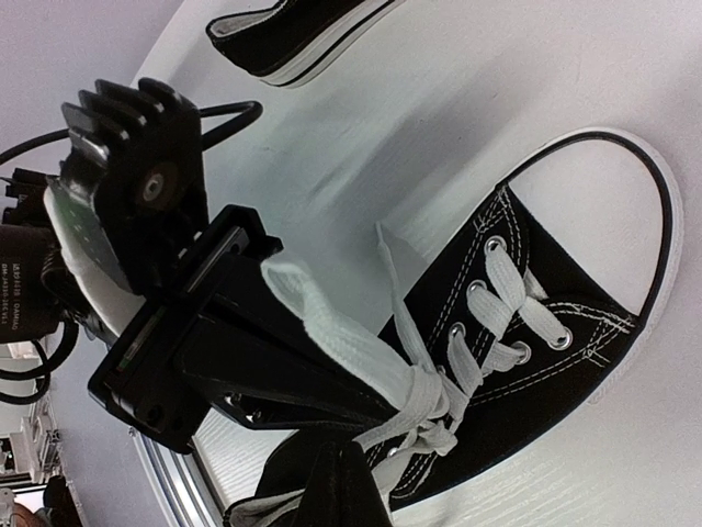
the shoe at (286, 43) horizontal side vs hand	left
approach-axis distance from fingertips to the shoe at (286, 43)	18.7 centimetres
